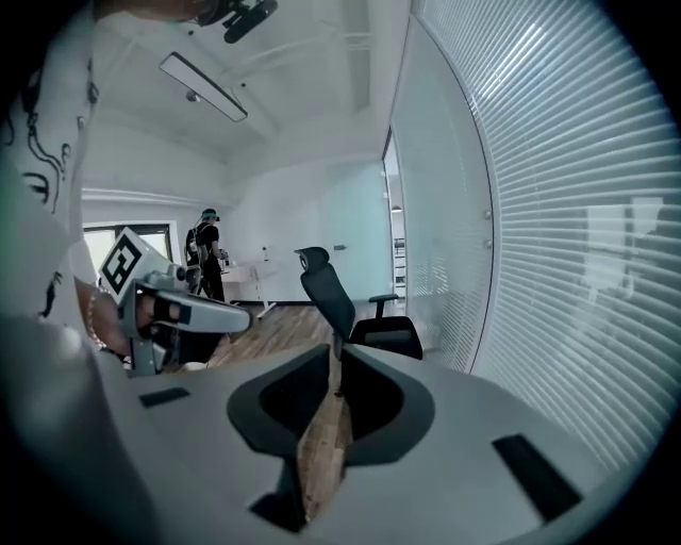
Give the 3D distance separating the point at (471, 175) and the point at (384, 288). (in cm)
Around 237.8cm, point to point.
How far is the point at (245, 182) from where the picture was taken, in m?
Maybe 2.772m.
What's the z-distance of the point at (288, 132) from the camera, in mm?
It's 2490mm away.
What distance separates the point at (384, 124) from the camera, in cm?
I'd estimate 157.4cm.
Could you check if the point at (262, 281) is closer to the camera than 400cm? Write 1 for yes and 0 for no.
1
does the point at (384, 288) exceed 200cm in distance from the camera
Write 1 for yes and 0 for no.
1
